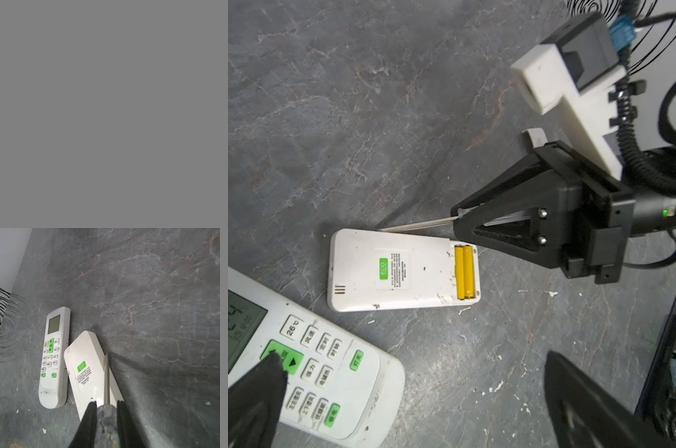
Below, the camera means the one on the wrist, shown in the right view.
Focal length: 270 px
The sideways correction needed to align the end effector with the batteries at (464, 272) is 46 mm to the right.
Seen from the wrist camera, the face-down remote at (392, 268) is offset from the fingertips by 16 mm to the left.
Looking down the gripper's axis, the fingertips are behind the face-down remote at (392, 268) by 106 mm.
